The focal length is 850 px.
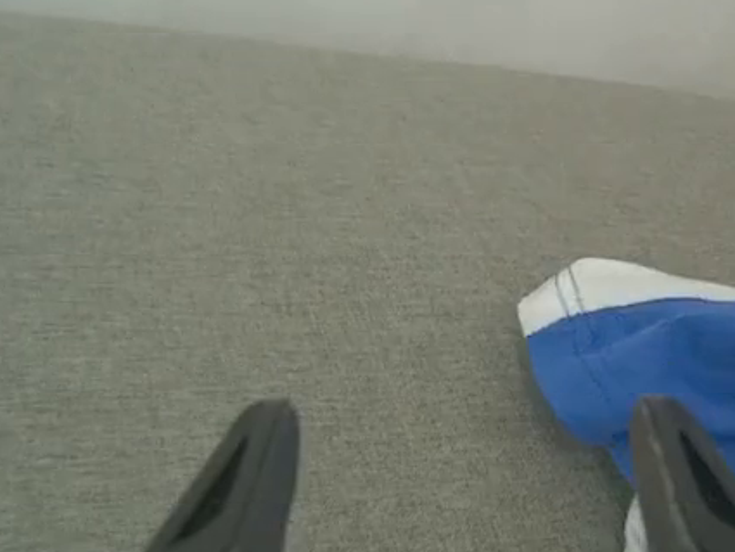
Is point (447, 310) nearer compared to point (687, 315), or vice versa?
point (687, 315)

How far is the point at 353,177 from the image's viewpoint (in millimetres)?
317

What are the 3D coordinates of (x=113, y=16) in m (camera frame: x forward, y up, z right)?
(0.506, 0.145, -0.140)

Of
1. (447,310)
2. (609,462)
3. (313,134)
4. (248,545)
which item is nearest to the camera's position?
(248,545)

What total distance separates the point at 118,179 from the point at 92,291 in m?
0.053

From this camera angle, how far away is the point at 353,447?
0.227 metres

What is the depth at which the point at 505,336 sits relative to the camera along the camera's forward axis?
26.9 centimetres

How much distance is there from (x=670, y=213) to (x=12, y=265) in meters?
0.246

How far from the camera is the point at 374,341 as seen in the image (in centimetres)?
25.6

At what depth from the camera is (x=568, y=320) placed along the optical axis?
0.237 meters

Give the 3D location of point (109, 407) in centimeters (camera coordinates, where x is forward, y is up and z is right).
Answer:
(22.2, -3.3, -6.3)

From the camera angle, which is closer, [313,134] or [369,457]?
[369,457]

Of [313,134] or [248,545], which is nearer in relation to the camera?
[248,545]

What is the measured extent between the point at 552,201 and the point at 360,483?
0.525ft

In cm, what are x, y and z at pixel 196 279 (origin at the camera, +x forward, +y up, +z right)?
(26.0, -0.1, -4.9)

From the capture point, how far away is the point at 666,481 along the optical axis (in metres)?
0.085

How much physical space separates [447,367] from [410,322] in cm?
2.0

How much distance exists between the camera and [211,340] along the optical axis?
0.799 ft

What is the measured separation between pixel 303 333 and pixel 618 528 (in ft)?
0.344

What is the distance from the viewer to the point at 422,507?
0.218 meters

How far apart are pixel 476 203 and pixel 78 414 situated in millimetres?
163

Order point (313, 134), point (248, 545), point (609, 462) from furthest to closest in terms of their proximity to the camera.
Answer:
point (313, 134)
point (609, 462)
point (248, 545)

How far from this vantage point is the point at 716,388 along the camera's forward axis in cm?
21.3
